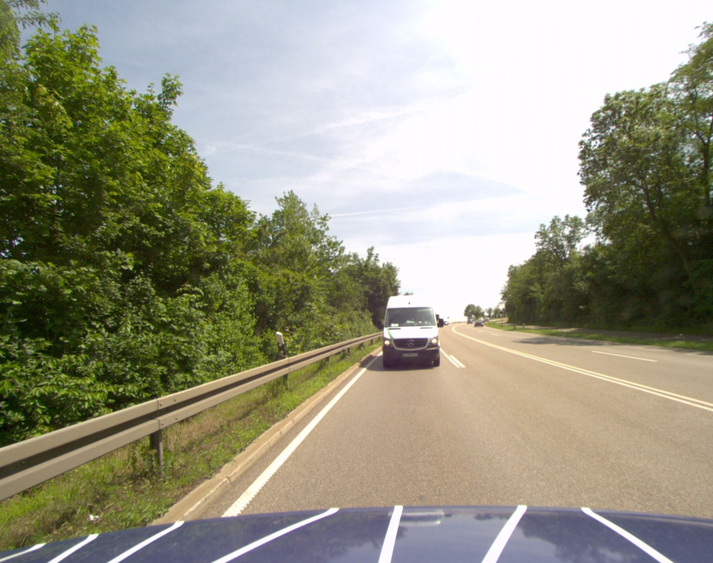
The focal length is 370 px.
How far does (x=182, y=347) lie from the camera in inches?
288

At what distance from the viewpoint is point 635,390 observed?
709 cm

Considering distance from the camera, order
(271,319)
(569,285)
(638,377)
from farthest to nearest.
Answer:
1. (569,285)
2. (271,319)
3. (638,377)

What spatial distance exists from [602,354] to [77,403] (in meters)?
17.1

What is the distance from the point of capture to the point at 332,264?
22.3 metres

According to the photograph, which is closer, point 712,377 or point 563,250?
point 712,377

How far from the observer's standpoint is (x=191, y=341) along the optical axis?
7.54 metres

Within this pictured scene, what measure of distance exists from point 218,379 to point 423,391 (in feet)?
16.1

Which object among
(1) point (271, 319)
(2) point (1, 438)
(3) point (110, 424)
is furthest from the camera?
(1) point (271, 319)

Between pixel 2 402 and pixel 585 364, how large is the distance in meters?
14.1

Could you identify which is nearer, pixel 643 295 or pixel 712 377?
pixel 712 377

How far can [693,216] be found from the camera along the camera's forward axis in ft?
77.1

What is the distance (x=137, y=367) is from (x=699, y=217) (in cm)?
3611

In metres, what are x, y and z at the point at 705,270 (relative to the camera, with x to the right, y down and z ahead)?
(23.97, -0.82, 22.56)

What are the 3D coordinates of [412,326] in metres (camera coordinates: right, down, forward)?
(2.11, 1.64, 12.97)

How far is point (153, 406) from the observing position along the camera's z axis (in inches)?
260

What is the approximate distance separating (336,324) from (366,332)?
457 inches

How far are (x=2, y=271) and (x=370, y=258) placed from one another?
38798 millimetres

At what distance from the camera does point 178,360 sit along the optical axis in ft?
23.4

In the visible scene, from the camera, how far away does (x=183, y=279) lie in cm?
1032

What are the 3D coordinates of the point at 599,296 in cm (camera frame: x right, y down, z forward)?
(2735, 159, 3795)

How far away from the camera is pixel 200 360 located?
7820 millimetres

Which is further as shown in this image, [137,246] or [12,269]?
[137,246]
